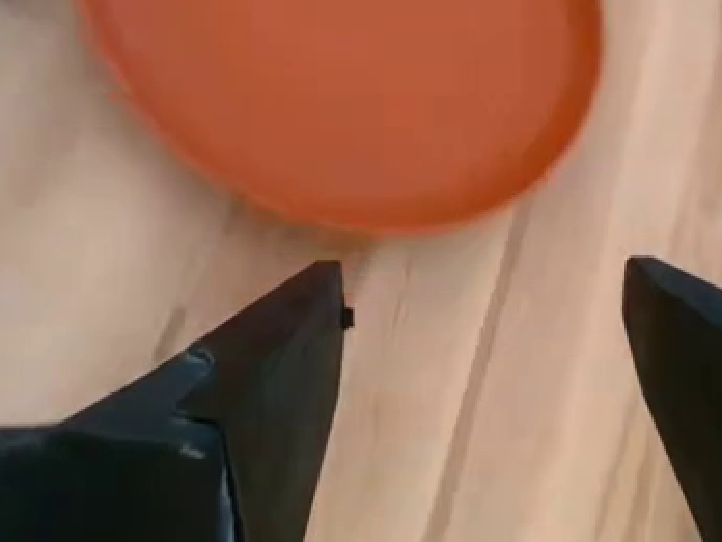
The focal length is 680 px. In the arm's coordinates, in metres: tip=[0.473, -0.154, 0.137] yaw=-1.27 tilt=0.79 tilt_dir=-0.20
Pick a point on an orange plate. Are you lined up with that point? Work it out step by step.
Orange plate: at (337, 3)
Spot straight below the gripper: (278, 349)
Error right in the image: about 0.012 m
Error up in the image: about 0.132 m
Image right, in the arm's axes = (cos(yaw), sin(yaw)) = (cos(-1.27), sin(-1.27)) = (0.296, -0.955)
Image up, in the arm's axes = (-sin(yaw), cos(yaw)) = (0.955, 0.296)
Move = error right * image right + error up * image up = 0.012 * (0.296, -0.955) + 0.132 * (0.955, 0.296) = (0.130, 0.028) m
Goal = tip + move = (0.473, -0.154) + (0.130, 0.028) = (0.603, -0.126) m
Distance to move = sqrt(0.130^2 + 0.028^2) = 0.133 m
Lined up (within 0.02 m)? 0.133 >= 0.02, so no
